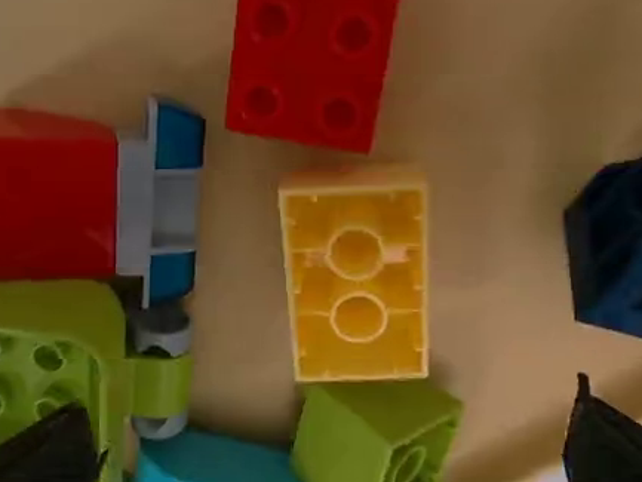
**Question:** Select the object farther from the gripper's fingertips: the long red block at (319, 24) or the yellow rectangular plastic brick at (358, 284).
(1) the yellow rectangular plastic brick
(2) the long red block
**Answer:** (2) the long red block

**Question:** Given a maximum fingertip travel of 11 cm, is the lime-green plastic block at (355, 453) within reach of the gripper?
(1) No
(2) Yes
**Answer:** (2) Yes

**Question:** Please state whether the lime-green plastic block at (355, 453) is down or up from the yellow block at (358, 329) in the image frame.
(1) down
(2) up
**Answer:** (1) down

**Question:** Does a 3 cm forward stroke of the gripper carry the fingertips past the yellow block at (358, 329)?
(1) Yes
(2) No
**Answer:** (2) No

